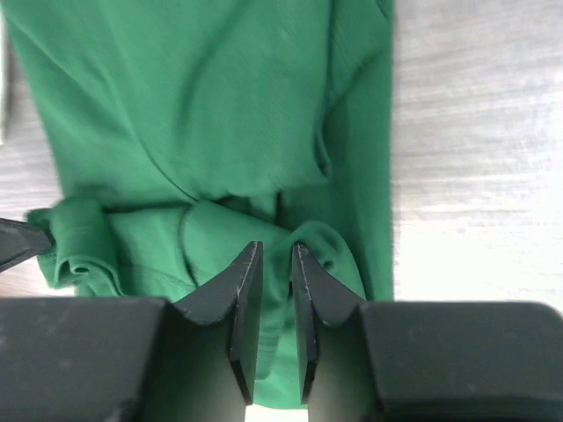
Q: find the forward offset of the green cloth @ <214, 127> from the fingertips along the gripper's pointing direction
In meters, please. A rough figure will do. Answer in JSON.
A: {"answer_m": 0.06}
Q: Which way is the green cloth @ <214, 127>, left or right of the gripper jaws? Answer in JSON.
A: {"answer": "left"}
